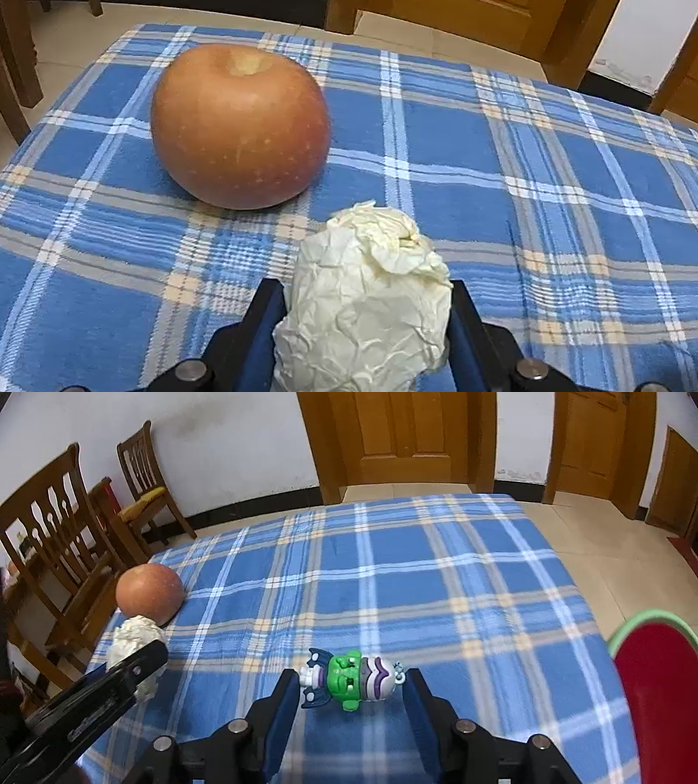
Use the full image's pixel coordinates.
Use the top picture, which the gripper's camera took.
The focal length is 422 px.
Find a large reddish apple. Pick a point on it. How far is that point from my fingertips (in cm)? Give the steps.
Where the fingertips would meet: at (367, 292), depth ≈ 13.1 cm
Large reddish apple: at (239, 127), depth ≈ 14.3 cm
Ahead = object depth - fingertip depth = 14.3 - 13.1 = 1.2 cm
Right of the fingertips ≈ -4.5 cm
Down from the fingertips ≈ -5.4 cm
Distance = sqrt(ahead^2 + right^2 + down^2) = sqrt(1.2^2 + (-4.5)^2 + (-5.4)^2) = 7.1 cm
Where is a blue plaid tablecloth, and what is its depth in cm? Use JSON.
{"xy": [579, 209], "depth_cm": 21.5}
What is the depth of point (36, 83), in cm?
98.1
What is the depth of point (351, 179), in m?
0.203
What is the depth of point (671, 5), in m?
1.136
